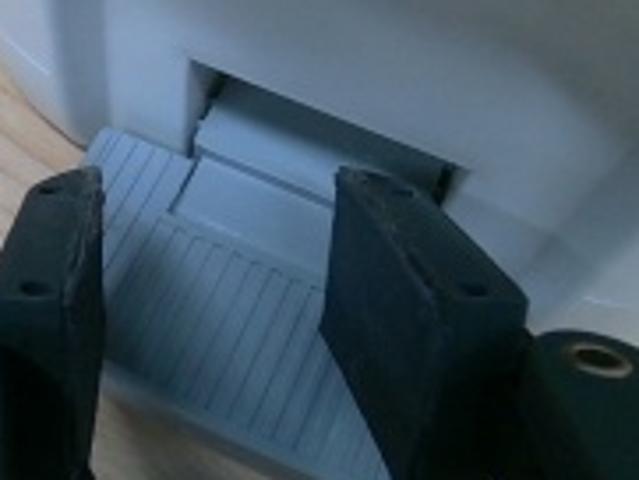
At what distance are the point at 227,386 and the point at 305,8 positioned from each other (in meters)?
0.046

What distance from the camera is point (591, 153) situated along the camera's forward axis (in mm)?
94

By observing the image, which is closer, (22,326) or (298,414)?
(22,326)

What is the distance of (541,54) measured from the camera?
0.277 feet

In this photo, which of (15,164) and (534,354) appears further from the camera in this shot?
(15,164)

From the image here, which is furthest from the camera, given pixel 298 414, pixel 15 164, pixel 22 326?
pixel 15 164

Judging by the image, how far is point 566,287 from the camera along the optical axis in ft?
0.360

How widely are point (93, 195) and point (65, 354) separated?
0.95 inches

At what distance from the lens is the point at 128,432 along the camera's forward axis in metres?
0.103

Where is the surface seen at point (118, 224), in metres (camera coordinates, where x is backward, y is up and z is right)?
(-0.102, 0.002, -0.027)

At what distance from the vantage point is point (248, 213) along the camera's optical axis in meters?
0.106

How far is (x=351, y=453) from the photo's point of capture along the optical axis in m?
0.095

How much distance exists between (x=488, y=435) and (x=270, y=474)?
40 millimetres

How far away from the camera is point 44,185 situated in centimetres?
8.8

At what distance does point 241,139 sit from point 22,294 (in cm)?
4.8

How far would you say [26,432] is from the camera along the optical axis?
71mm

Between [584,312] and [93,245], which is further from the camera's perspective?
[584,312]

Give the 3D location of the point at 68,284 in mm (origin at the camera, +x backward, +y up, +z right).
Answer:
(-70, -4, -24)

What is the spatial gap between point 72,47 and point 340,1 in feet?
0.141

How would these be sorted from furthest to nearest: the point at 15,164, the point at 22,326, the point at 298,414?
the point at 15,164, the point at 298,414, the point at 22,326

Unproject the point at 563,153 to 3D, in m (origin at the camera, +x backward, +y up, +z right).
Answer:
(-0.097, 0.010, 0.027)

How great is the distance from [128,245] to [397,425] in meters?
0.041

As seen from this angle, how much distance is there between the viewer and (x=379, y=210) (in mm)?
89
